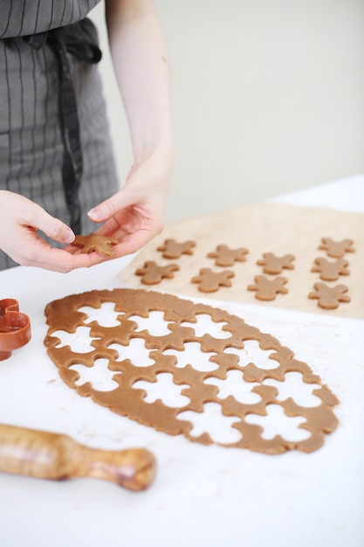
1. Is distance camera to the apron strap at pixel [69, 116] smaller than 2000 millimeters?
Yep.
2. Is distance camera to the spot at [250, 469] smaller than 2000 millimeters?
Yep.
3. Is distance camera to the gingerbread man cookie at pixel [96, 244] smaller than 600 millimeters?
Nope.
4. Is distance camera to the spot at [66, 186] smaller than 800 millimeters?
Nope.
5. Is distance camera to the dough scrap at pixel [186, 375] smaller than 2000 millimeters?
Yep.
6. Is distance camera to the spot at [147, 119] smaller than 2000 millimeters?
Yep.
